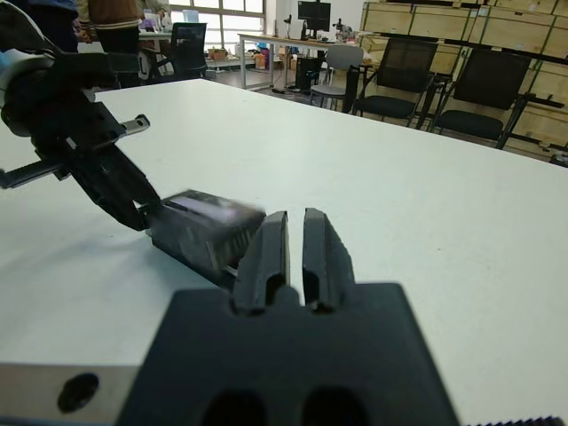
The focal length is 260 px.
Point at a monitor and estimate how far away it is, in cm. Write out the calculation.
Pixel: (315, 13)
Opposite edges: (298, 16), (329, 16)
Size in the image = 329 - 298 = 31 px
Real size: about 36.9 cm
Distance from the camera = focal length * real size / size in the image = 260 * 36.9 / 31 = 309.5 cm
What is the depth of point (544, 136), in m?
1.90
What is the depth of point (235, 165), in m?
0.39
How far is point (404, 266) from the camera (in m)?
0.25
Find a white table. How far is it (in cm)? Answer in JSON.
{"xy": [426, 204], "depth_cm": 33.9}
